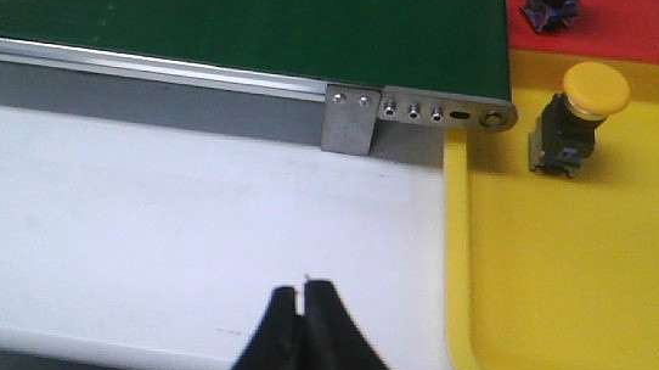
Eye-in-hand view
For a person standing where the camera is and facing the same way, which hand, right or left, is nearer to the yellow cap at pixel x=597, y=89? Answer: Right.
Counting everything to the gripper's right as seen by the camera, is the yellow cap at pixel x=597, y=89 one of the things counted? Answer: Yes.
To push the yellow tray at pixel x=570, y=269 off the farther of the photo's left and right edges, which side of it do I poke, left or right? Answer: Right.
